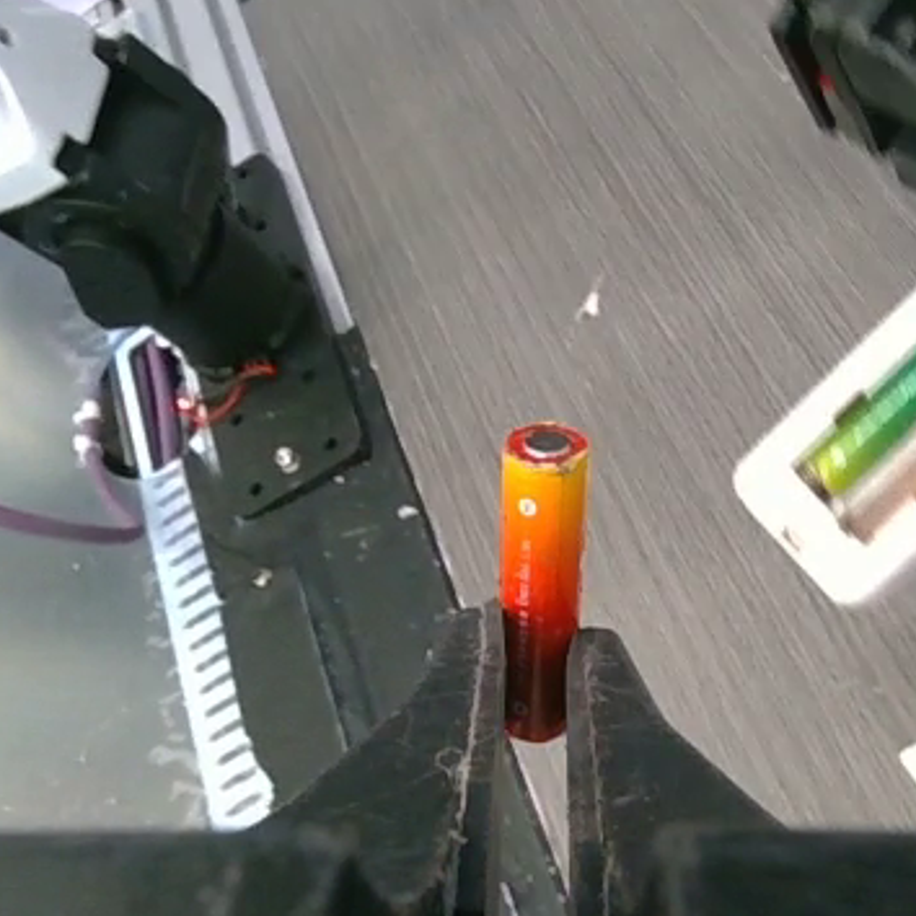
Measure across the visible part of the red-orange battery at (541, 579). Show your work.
Actual size ≈ 3.8 cm
Edge pixels: (535, 741), (547, 423)
Size in pixels = √((547 - 535)² + (741 - 423)²) = 318 px
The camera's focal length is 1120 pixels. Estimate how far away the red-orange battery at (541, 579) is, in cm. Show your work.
Depth = focal length × actual size / size in pixels = 1120 × 3.8 / 318 = 13.4 cm
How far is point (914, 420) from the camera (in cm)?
20.5
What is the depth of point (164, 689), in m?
0.48
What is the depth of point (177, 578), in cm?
50.0
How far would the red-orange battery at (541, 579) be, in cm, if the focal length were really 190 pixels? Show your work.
Depth = focal length × actual size / size in pixels = 190 × 3.8 / 318 = 2.3 cm
